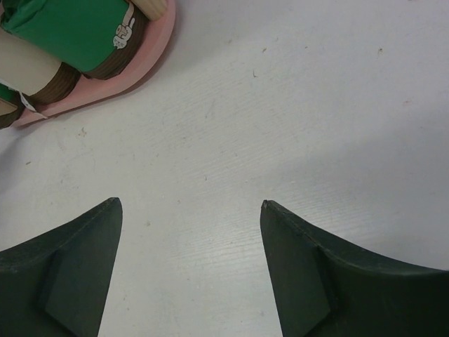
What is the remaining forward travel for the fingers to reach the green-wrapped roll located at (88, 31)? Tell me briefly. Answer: 0.237m forward.
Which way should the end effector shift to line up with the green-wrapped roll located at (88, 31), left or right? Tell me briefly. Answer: Should be left.
